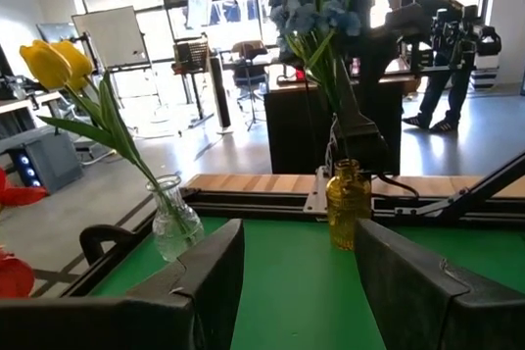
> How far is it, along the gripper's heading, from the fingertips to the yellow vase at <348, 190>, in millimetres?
Looks like 309 millimetres.
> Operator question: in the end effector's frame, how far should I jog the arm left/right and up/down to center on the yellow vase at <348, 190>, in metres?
Go 0.096 metres to the right and 0.108 metres down.
